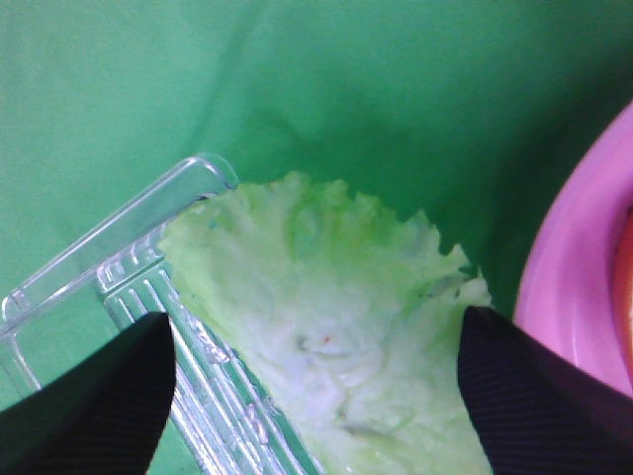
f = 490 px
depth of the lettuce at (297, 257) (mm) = 130
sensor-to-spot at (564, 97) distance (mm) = 145
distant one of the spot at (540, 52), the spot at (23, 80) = spot at (23, 80)
